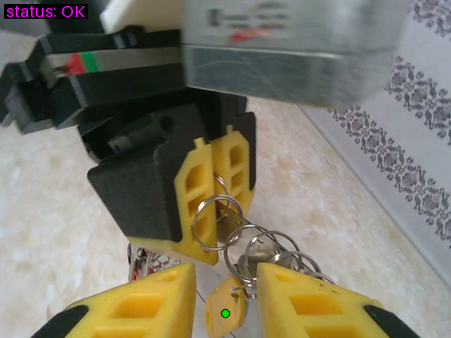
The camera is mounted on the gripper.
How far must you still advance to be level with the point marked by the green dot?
1.4 centimeters.
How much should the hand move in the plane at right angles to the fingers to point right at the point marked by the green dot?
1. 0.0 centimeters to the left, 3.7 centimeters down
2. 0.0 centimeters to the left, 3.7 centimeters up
1.
